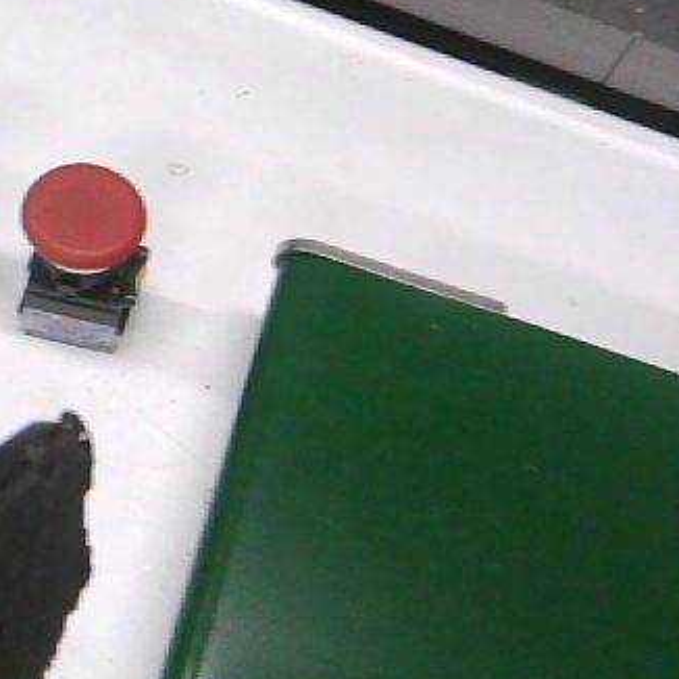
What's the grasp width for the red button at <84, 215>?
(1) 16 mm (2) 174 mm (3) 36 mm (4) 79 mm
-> (3)
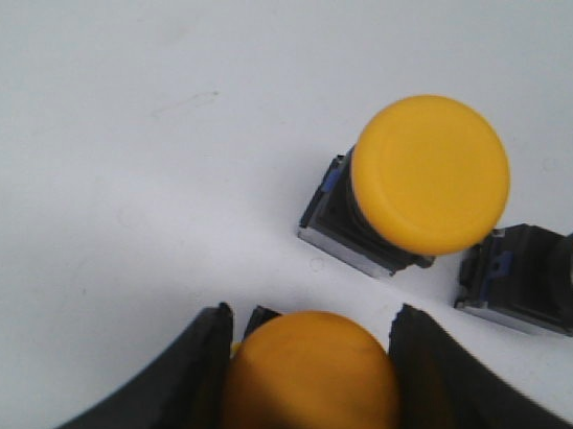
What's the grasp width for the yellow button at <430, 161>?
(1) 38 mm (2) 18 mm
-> (1)
